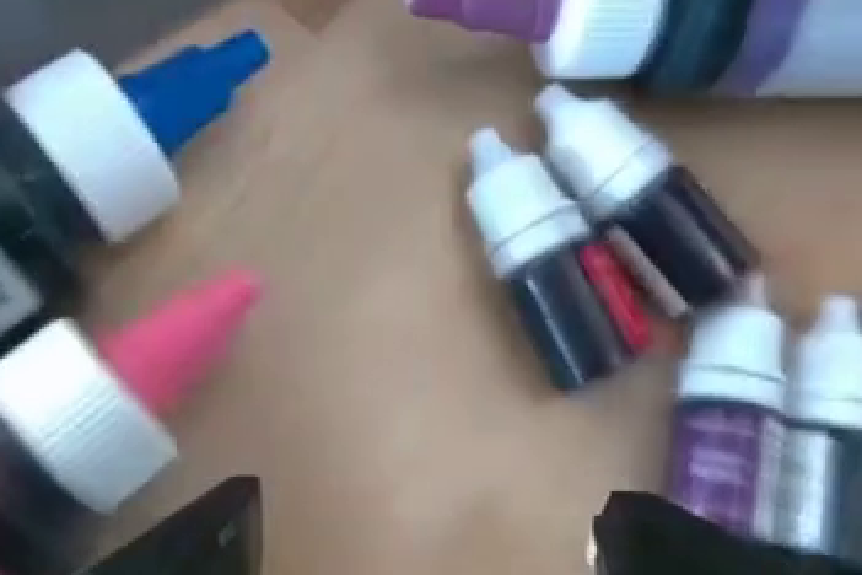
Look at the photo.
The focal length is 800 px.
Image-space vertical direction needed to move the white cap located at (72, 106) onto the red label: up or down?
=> down
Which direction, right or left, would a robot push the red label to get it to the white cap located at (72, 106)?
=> left
